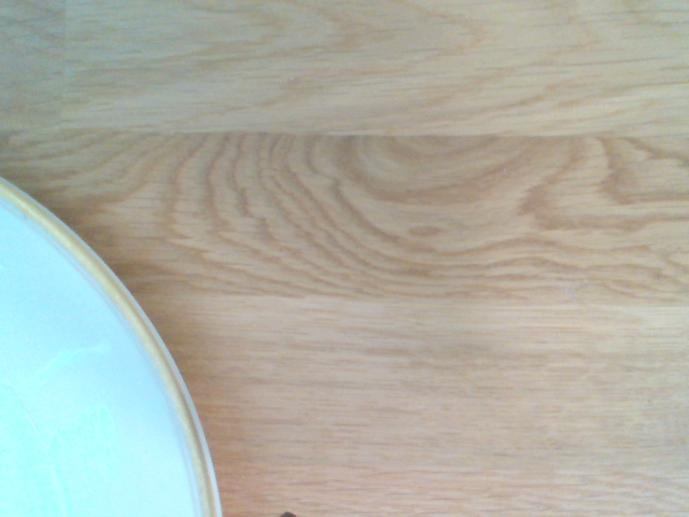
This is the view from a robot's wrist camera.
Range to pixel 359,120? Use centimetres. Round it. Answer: 20 cm
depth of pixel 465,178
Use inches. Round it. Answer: 8 in
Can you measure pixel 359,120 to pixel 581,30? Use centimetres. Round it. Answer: 7 cm
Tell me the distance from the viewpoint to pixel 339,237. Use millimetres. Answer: 203 mm
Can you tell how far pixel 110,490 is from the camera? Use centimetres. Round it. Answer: 18 cm
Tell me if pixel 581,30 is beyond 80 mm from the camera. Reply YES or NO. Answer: YES
